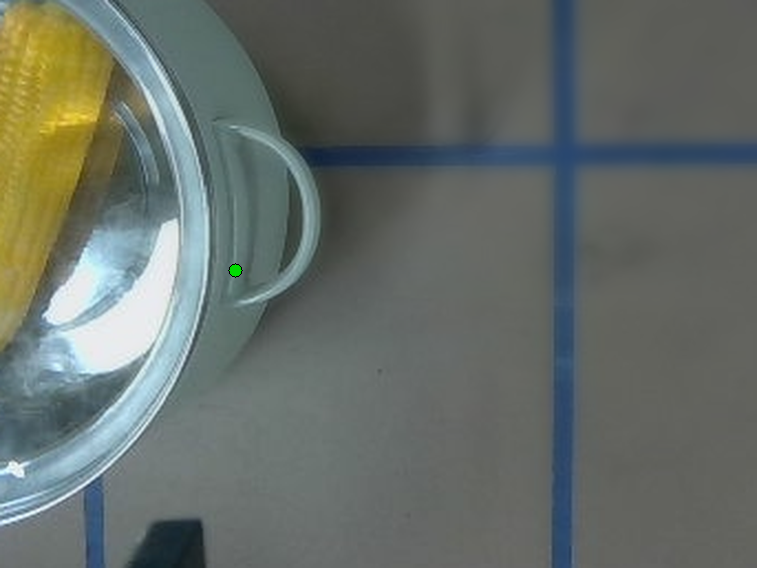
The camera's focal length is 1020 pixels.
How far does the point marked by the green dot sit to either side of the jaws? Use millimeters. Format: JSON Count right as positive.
{"right_mm": -91}
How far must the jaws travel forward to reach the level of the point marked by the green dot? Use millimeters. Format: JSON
{"value_mm": 241}
